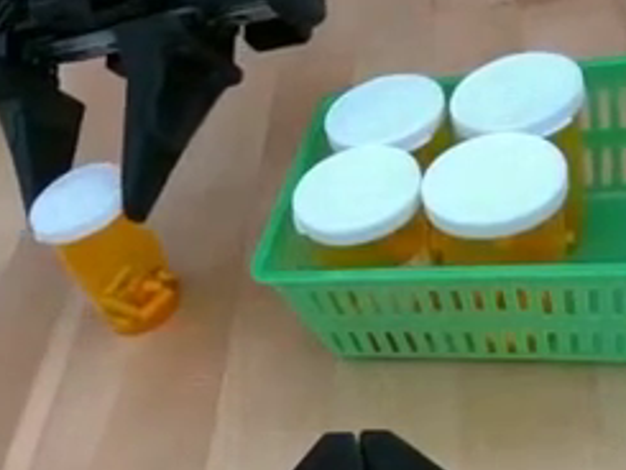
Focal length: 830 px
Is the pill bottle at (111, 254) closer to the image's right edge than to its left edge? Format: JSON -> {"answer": "no"}
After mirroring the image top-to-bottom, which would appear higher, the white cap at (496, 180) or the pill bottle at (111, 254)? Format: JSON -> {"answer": "the pill bottle"}
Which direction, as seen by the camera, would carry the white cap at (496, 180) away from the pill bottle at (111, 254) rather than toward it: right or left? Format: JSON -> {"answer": "right"}
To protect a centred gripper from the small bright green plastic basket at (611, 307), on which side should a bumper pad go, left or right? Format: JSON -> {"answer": "right"}
